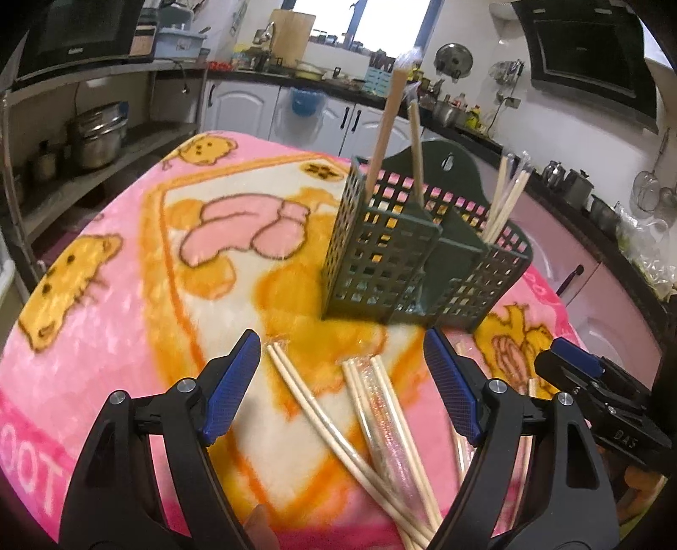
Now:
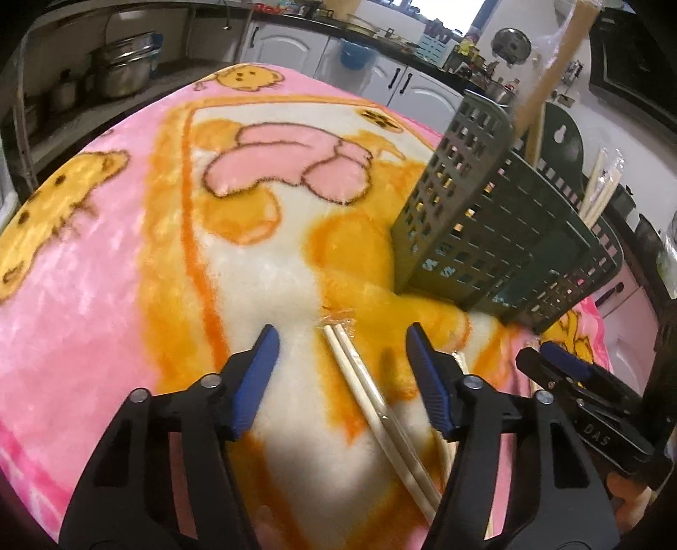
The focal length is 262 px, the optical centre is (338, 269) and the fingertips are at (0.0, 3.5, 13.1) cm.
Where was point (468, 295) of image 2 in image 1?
[384, 311]
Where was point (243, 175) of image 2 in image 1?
[208, 248]
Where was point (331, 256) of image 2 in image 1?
[272, 299]
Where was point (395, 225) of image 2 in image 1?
[323, 268]
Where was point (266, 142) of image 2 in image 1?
[223, 216]
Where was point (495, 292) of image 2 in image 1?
[406, 305]
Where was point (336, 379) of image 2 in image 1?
[277, 379]
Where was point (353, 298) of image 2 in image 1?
[286, 326]
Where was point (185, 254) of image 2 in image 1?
[174, 310]
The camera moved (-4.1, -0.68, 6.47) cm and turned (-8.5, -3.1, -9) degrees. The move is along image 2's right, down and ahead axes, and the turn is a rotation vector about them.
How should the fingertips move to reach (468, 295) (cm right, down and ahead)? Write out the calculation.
Same point in image 1: (384, 311)
Lens distortion: too large to triangulate
Estimated depth ~ 16.3 cm
Right of the camera ~ 8.9 cm
Down from the camera ~ 1.7 cm
From the fingertips = (right, down, depth) - fingertips = (8.9, 1.7, 16.3) - (0.0, 3.5, 13.1) = (8.9, -1.8, 3.2) cm
Between the fingers? no
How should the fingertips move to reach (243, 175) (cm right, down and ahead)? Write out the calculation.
Same point in image 1: (208, 248)
Lens distortion: too large to triangulate
Estimated depth ~ 17.7 cm
Right of the camera ~ -7.0 cm
Down from the camera ~ -7.0 cm
From the fingertips = (right, down, depth) - fingertips = (-7.0, -7.0, 17.7) - (0.0, 3.5, 13.1) = (-7.0, -10.5, 4.6) cm
Between the fingers? no
